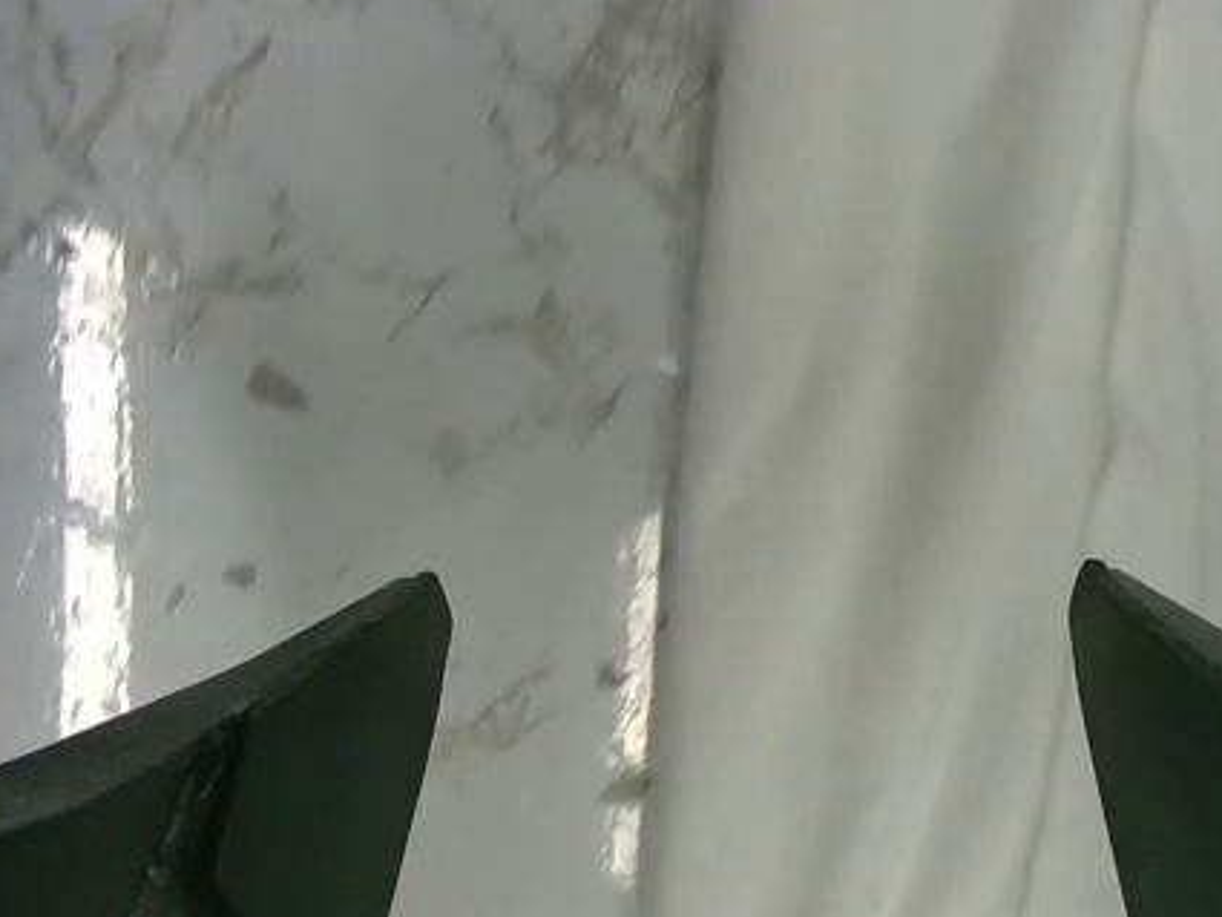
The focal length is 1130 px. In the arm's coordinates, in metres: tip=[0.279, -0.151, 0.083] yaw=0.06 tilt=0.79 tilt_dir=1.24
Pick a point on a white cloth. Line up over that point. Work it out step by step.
White cloth: at (1142, 76)
Where the gripper would land: (620, 501)
Offset right in the image ≈ 0.116 m
Offset up in the image ≈ 0.085 m
Image right, in the arm's axes = (cos(yaw), sin(yaw)) = (cos(0.06), sin(0.06)) = (0.998, 0.060)
Image up, in the arm's axes = (-sin(yaw), cos(yaw)) = (-0.060, 0.998)
Move = offset right × image right + offset up × image up = 0.116 × (0.998, 0.060) + 0.085 × (-0.060, 0.998) = (0.111, 0.092) m
Target = tip + move = (0.279, -0.151) + (0.111, 0.092) = (0.390, -0.059) m
Distance to move = √(0.111² + 0.092²) = 0.144 m
Already lined up (within 0.02 m)? 0.144 ≥ 0.02, so no
